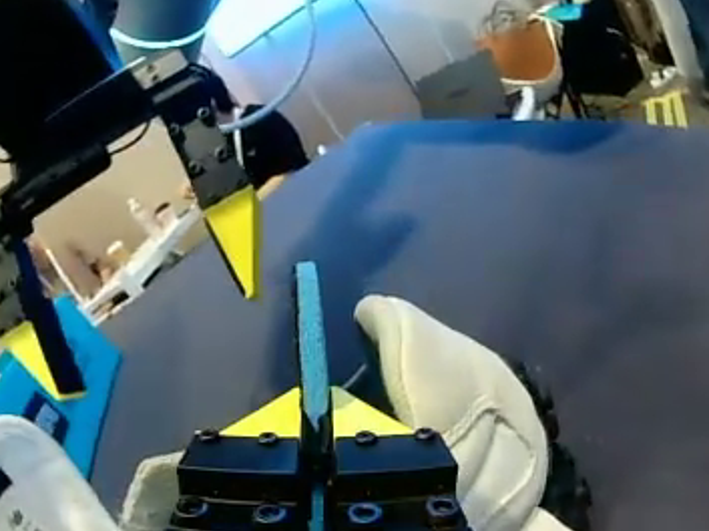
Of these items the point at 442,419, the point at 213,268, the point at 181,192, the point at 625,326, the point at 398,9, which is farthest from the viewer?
the point at 181,192

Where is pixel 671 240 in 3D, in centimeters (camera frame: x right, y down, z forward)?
(19.6, -1.0, 20.8)

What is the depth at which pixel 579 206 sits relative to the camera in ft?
0.949

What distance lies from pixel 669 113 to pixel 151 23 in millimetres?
2202

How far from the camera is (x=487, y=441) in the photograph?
10.6 cm

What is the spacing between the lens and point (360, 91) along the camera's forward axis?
1.997 m

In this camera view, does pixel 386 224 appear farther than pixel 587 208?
Yes

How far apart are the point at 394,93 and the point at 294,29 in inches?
24.06

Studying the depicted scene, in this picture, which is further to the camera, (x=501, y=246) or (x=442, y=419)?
(x=501, y=246)

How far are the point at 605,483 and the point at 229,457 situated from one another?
153mm

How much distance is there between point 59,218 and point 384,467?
258.7 centimetres

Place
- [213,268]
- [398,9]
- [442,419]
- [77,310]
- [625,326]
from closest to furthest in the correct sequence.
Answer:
[442,419]
[625,326]
[77,310]
[213,268]
[398,9]

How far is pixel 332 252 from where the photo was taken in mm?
477

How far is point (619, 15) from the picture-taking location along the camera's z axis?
1762mm

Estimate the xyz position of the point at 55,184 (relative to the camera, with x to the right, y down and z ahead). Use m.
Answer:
(-0.135, -0.034, 0.155)

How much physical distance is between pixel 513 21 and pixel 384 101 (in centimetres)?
77.6

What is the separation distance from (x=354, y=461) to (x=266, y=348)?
32.3 centimetres

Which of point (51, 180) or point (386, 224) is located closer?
point (51, 180)

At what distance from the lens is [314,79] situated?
1917 millimetres

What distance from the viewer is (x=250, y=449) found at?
8.2 cm

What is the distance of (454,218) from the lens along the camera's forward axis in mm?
387

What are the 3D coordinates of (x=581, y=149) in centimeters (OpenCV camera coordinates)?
(21.3, -10.1, 34.4)

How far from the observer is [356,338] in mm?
324
